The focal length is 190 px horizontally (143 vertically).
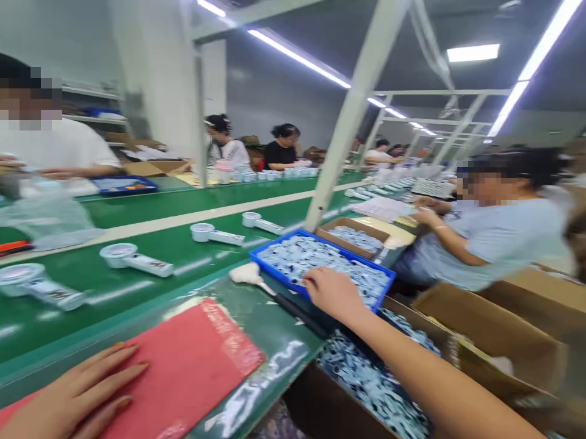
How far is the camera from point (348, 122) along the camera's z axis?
0.460 meters

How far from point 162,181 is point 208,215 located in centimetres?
57.2

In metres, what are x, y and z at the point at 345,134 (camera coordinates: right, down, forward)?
(0.128, -0.276, 0.478)

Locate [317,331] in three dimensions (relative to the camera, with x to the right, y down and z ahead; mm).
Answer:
(47, 282, 370)

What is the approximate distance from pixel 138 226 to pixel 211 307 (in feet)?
1.385

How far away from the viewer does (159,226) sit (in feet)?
1.977

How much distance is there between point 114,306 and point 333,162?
2.112 ft

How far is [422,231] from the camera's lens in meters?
1.121

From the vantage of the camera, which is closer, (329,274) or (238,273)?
(329,274)

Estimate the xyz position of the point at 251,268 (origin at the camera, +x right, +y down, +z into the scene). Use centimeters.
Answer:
(-10.1, 15.6, 46.3)

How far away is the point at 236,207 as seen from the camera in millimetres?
779

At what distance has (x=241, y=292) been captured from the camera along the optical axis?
427 millimetres

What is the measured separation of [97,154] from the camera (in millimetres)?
898

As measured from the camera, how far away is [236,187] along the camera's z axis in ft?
4.064

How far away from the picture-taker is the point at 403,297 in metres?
1.125

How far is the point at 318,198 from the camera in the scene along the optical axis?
0.586 meters

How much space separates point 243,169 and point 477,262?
4.287 ft

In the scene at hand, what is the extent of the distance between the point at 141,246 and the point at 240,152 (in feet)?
4.682

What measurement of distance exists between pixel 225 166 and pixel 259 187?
343 millimetres
